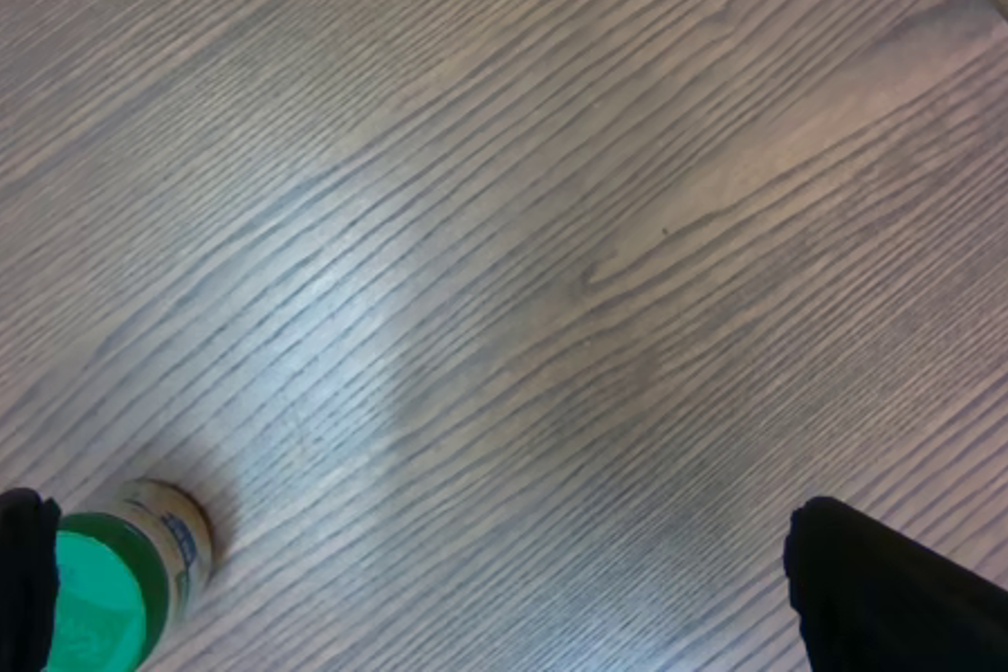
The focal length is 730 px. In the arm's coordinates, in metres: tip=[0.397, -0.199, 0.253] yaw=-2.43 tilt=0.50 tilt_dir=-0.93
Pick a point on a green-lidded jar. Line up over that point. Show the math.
Green-lidded jar: pixel (135, 545)
Where the gripper would land: (421, 374)
Offset right in the image ≈ -0.108 m
Offset up in the image ≈ -0.058 m
Image right, in the arm's axes = (cos(yaw), sin(yaw)) = (cos(-2.43), sin(-2.43)) = (-0.757, -0.653)
Image up, in the arm's axes = (-sin(yaw), cos(yaw)) = (0.653, -0.757)
Move = offset right × image right + offset up × image up = -0.108 × (-0.757, -0.653) + (-0.058) × (0.653, -0.757) = (0.044, 0.114) m
Goal = tip + move = (0.397, -0.199) + (0.044, 0.114) = (0.441, -0.085) m
Length of the move = √(0.044² + 0.114²) = 0.122 m
Lined up before moving (within 0.02 m)? 0.122 ≥ 0.02, so no
